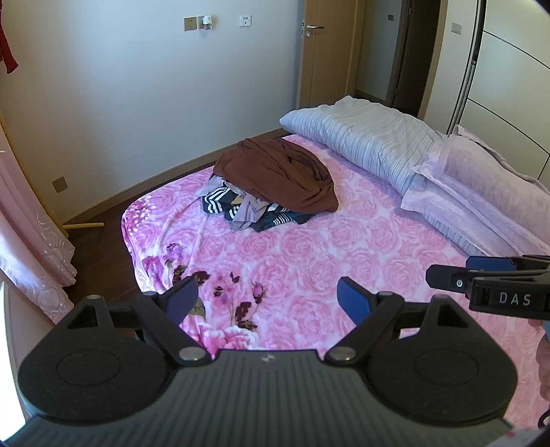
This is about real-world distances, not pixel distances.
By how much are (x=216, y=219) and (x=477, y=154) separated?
0.883 m

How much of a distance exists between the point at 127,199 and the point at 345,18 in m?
2.870

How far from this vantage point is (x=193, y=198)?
0.801m

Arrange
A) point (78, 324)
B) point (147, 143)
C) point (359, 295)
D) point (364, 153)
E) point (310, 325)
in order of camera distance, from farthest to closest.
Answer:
point (147, 143), point (364, 153), point (310, 325), point (359, 295), point (78, 324)

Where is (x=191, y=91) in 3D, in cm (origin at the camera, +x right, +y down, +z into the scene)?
(-57.7, -94.6, 171.3)

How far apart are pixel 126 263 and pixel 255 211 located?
1182mm

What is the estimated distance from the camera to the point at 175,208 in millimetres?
767

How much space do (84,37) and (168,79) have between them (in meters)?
0.728

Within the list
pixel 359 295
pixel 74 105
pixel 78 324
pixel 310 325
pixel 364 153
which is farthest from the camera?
pixel 74 105

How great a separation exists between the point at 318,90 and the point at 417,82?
1.337 m

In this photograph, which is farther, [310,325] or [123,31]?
[123,31]

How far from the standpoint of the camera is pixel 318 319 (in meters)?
0.544

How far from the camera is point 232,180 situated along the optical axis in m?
0.770

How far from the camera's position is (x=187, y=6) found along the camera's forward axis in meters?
1.254

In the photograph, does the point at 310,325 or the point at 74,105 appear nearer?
the point at 310,325

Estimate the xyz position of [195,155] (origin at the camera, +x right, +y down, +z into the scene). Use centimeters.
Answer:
(-61.9, -52.0, 208.5)

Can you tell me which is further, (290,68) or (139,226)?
(290,68)

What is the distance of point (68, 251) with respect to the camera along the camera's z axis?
48.38 inches

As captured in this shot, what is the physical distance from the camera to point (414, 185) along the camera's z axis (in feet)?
2.618

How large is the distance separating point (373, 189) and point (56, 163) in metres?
1.911

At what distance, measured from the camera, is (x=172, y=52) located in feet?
4.674

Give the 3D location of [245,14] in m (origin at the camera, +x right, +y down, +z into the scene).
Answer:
(-0.174, -1.592, 1.545)

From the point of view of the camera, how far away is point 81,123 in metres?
1.284
